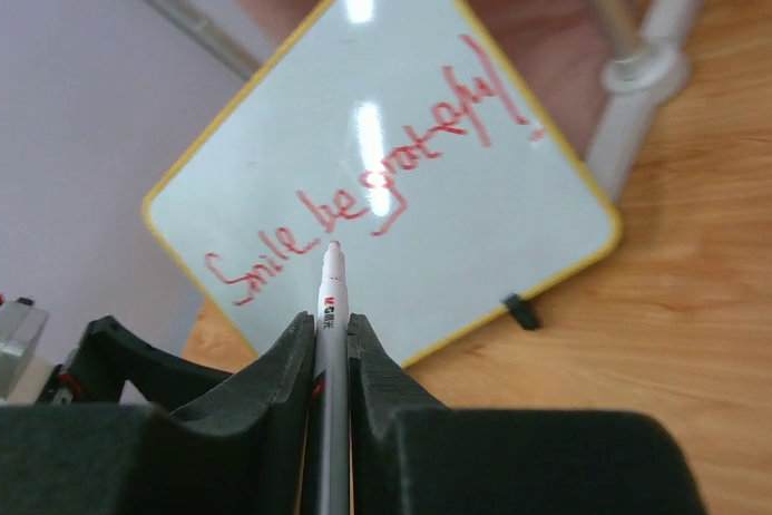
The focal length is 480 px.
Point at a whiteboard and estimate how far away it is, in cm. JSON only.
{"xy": [387, 149], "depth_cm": 38.0}
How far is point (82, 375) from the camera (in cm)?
31.8
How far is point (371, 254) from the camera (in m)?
0.415
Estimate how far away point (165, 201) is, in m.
0.463
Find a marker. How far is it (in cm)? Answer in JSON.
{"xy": [325, 495], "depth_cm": 9.0}
